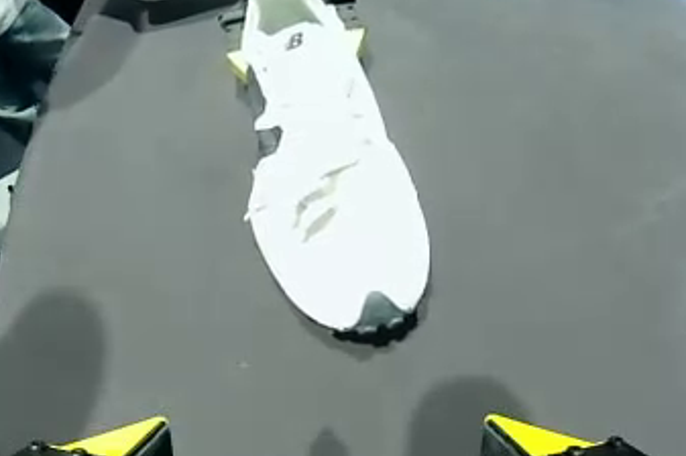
| gripper opening for the shoe at (338, 224) | 9 centimetres |
| depth to the shoe at (338, 224) | 24 centimetres |
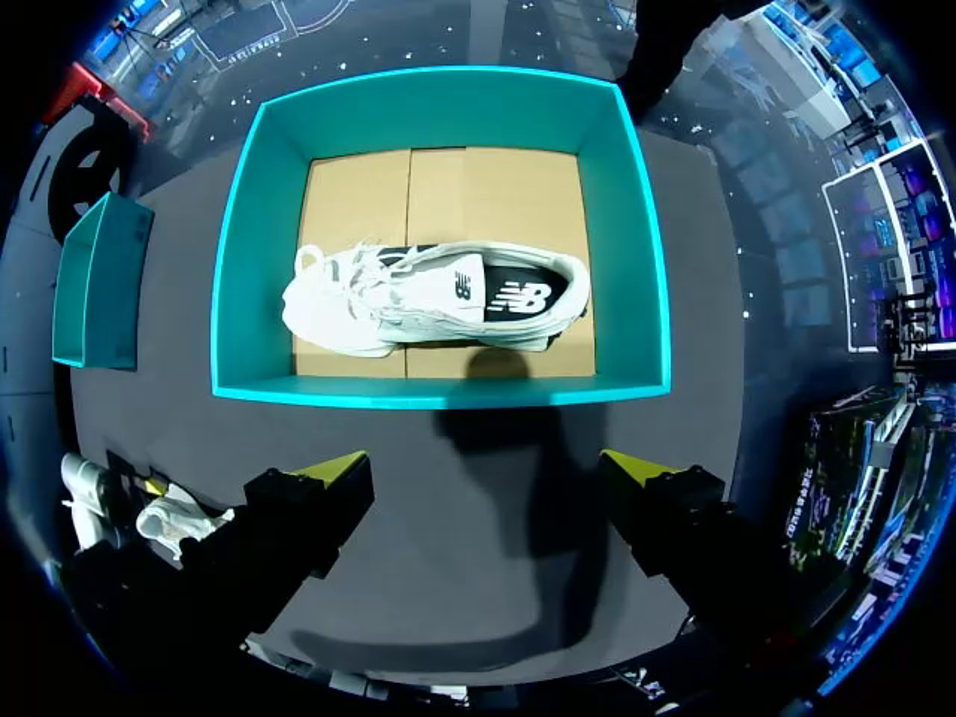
| gripper opening for the white sneaker at (366, 299) | 7 centimetres |
| depth to the white sneaker at (366, 299) | 24 centimetres |
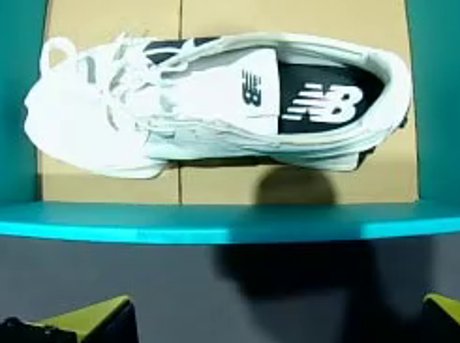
| depth to the white tongue | 24 centimetres |
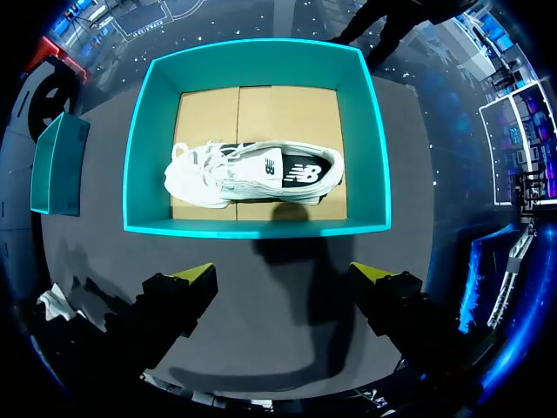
| depth to the shoebox at (248, 91) | 34 centimetres |
